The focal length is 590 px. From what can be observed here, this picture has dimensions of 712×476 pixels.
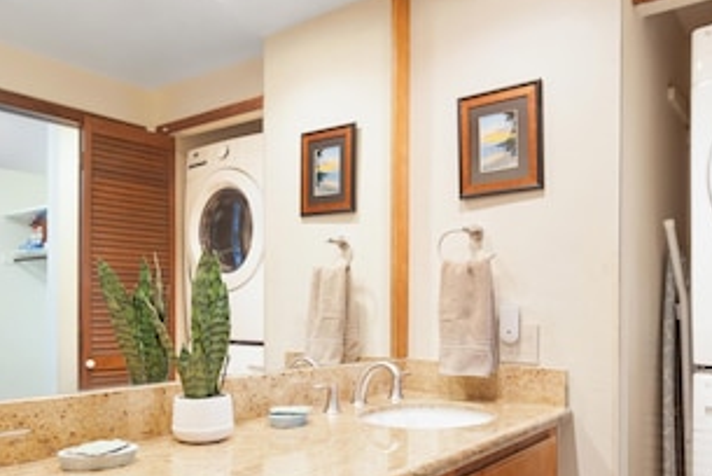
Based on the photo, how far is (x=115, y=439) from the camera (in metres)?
1.15

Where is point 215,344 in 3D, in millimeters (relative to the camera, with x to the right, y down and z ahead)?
(-294, 232, 1232)

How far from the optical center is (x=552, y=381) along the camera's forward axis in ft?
5.55

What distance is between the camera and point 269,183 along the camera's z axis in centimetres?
168

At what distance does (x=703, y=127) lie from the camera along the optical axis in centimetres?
166

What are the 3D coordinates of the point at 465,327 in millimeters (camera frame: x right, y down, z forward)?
(336, 285, 1768)

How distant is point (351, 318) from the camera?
1.87 meters

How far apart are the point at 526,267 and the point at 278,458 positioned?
1032 mm

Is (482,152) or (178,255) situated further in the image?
(482,152)

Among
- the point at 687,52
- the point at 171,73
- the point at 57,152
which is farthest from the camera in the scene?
the point at 687,52

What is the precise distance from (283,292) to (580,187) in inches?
35.7

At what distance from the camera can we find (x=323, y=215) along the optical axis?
72.7 inches

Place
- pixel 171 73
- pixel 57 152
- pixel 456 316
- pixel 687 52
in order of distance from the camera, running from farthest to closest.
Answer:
pixel 687 52 > pixel 456 316 > pixel 171 73 > pixel 57 152

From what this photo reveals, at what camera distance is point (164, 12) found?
1431 mm

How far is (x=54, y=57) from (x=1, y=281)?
1.44 ft

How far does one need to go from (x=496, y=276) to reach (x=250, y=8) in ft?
3.41

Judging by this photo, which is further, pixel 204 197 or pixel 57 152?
pixel 204 197

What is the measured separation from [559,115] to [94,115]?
1.25 metres

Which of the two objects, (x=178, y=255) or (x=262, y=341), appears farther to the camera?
(x=262, y=341)

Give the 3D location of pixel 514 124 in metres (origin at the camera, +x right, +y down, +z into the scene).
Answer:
(0.49, -0.33, 1.86)

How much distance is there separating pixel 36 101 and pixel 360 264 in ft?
3.42

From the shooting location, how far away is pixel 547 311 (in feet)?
5.71

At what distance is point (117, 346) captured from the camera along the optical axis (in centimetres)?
122
